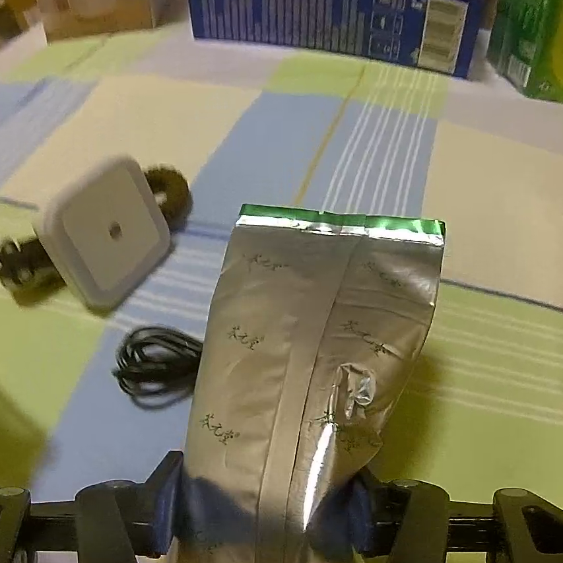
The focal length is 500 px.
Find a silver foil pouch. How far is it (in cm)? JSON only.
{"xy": [322, 305], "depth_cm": 13.5}
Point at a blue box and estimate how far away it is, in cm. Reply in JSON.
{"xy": [322, 7], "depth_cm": 37.7}
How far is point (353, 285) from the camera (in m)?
0.14
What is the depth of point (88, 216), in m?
0.23
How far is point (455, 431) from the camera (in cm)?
21.2
